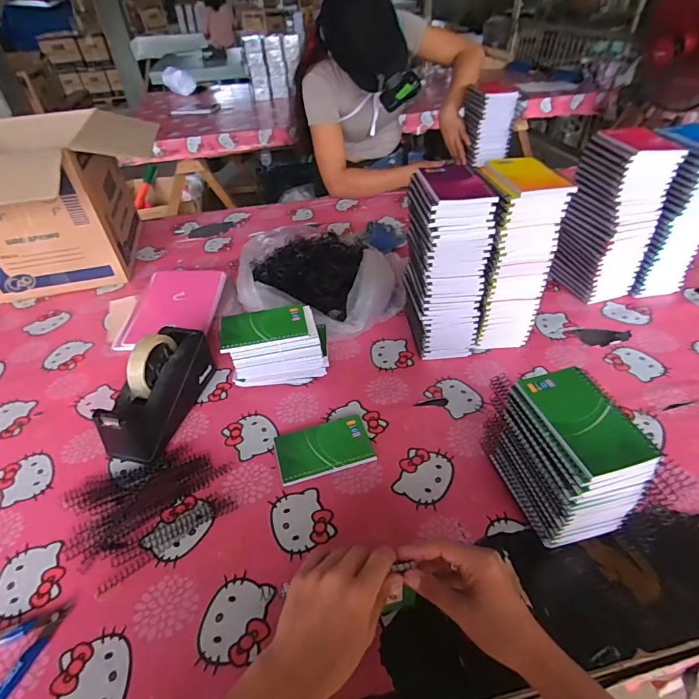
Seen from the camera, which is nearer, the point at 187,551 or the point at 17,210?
the point at 187,551

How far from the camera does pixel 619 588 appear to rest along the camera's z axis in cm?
46.8

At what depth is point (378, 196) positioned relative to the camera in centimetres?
129.7

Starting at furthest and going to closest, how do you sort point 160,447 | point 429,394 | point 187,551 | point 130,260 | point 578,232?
point 130,260
point 578,232
point 429,394
point 160,447
point 187,551

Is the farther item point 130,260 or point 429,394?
point 130,260

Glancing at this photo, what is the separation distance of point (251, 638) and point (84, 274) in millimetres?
854

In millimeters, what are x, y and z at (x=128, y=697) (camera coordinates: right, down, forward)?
(-214, 337, 414)

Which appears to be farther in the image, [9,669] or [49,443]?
[49,443]

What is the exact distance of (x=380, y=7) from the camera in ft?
3.255

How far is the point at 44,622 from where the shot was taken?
0.459 m

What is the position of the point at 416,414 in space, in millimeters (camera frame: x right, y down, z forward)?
(104, 100, 662)

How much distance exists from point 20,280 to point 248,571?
2.818 ft

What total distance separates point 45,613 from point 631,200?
1.016 metres

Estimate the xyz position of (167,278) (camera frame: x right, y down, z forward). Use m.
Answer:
(-0.397, -0.154, 0.932)

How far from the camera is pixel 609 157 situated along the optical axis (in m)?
0.729

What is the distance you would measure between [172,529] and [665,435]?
0.690 m

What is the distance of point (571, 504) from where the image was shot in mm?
427

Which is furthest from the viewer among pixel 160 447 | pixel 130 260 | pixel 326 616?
pixel 130 260

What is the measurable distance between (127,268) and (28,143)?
49.5 cm

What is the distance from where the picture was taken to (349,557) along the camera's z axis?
390mm

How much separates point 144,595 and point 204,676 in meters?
0.115

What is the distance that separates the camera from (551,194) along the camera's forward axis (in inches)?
22.79

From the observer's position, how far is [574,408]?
456 millimetres
